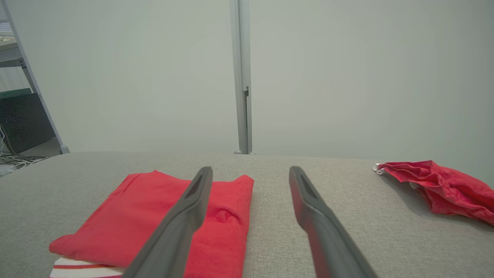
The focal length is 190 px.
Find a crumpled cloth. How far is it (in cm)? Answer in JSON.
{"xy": [439, 187], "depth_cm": 24.2}
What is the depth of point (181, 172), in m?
0.401
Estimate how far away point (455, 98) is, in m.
0.573
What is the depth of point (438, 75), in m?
0.562
